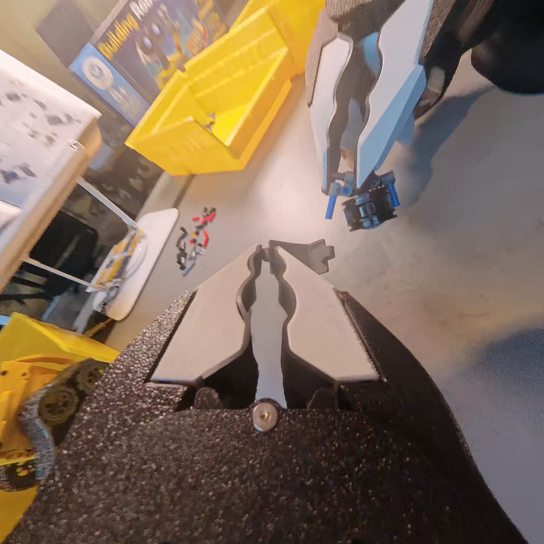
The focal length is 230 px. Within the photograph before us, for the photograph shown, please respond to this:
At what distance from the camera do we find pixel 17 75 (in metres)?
0.319

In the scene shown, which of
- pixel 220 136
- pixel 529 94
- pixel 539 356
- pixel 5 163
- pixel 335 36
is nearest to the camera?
pixel 539 356

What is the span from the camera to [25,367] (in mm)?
252

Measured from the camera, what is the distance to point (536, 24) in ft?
0.560

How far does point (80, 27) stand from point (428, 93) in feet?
2.260

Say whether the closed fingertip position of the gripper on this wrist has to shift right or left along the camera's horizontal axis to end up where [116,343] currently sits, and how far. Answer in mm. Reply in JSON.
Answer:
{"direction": "left", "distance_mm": 244}

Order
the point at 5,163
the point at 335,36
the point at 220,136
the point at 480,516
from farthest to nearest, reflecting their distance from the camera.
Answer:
the point at 220,136 > the point at 5,163 > the point at 335,36 > the point at 480,516

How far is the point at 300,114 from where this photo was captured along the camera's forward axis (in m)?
0.354

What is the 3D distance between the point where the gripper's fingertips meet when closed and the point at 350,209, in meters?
0.060

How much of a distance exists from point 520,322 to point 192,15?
731 mm

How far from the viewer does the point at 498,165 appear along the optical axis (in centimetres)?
17.1

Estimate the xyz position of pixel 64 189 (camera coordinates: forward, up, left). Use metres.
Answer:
(0.330, 0.119, 0.299)

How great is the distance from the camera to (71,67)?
0.436m

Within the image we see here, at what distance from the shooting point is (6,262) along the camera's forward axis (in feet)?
0.914

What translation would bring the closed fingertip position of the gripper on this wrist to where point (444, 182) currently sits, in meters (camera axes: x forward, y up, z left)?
(0.035, 0.059, -0.142)

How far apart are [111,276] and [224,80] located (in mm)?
454

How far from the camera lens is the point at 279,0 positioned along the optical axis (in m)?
0.316

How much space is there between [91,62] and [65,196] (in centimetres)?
31.1

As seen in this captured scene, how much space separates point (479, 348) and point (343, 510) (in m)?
0.145

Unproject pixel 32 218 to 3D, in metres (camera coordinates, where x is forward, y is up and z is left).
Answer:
(0.294, 0.069, 0.309)

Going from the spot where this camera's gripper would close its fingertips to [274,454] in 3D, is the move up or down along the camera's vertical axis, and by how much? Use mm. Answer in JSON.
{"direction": "down", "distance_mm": 51}

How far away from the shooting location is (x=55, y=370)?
0.291 metres

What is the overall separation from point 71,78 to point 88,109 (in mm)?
2532

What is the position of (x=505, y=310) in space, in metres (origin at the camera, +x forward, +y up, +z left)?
(0.135, -0.023, -0.138)

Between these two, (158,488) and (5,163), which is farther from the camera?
(5,163)

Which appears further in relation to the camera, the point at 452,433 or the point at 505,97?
the point at 505,97

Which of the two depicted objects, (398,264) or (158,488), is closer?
(158,488)
